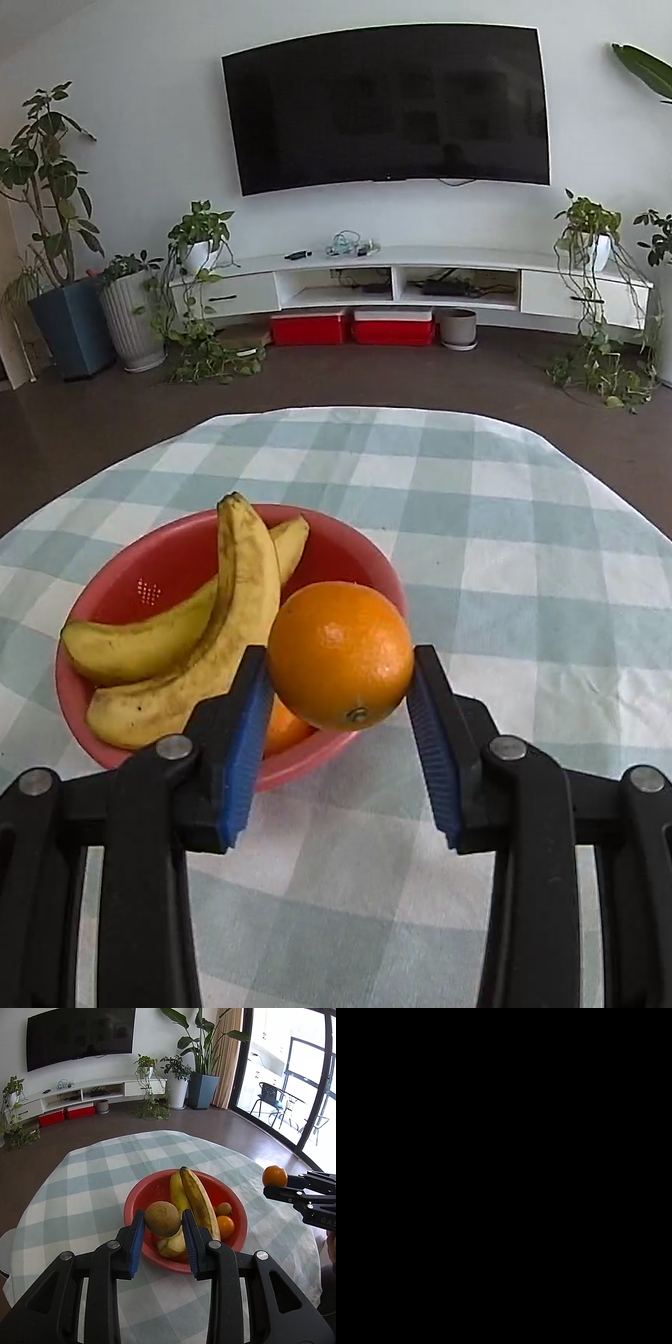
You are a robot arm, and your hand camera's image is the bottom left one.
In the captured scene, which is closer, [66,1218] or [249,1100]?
[66,1218]

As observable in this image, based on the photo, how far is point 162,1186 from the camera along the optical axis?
0.977 feet

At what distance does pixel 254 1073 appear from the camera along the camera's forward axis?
2.098 m

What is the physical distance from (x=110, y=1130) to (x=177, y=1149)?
1237 millimetres

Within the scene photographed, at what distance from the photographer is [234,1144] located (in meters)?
1.557

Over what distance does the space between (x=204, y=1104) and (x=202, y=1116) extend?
0.290m

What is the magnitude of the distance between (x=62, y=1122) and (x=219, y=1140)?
183.9 centimetres

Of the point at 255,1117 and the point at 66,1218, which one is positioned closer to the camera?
the point at 66,1218

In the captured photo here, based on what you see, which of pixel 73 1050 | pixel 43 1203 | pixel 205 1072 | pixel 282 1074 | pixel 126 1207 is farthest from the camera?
pixel 282 1074

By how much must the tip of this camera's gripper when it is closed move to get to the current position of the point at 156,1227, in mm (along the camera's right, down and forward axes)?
(-4, 3, -24)

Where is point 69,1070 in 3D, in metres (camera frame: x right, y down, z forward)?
(-1.178, -1.278, 1.335)

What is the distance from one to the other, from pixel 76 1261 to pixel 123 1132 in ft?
5.016

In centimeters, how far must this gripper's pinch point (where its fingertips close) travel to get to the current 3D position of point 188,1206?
10.8

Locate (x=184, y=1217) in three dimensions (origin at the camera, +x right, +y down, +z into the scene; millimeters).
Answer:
(12, 29, 109)

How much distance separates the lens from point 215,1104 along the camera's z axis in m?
2.409

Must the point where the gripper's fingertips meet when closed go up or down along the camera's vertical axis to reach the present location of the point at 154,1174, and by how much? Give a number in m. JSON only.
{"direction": "up", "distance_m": 0.035}

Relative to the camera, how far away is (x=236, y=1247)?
0.630 ft

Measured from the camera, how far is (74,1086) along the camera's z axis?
1390mm

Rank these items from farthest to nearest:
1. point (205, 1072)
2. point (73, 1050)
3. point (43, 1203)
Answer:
point (205, 1072)
point (73, 1050)
point (43, 1203)

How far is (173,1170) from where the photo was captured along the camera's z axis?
0.303 meters

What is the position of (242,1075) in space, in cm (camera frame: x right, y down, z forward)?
(124.7, -164.7, 203.0)

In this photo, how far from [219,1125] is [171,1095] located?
2.401 ft

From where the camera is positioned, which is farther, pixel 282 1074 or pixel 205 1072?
pixel 282 1074

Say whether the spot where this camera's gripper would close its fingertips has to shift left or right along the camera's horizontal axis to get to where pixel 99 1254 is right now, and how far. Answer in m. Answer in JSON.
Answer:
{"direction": "left", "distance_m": 0.030}

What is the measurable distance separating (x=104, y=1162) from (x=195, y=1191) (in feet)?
0.846

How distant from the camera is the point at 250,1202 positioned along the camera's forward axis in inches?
13.06

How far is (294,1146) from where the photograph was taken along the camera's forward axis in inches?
64.37
